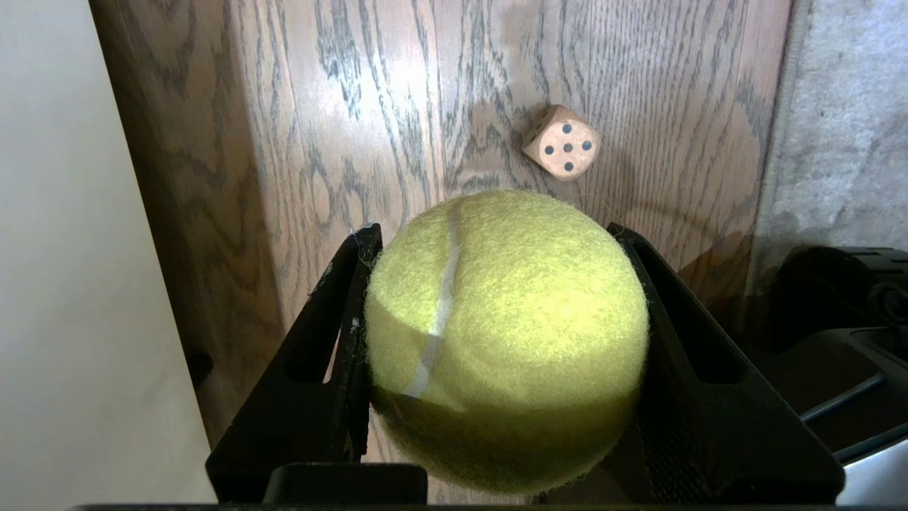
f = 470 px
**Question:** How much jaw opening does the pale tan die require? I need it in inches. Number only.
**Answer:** 2

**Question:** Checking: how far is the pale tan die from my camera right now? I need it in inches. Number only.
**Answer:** 15

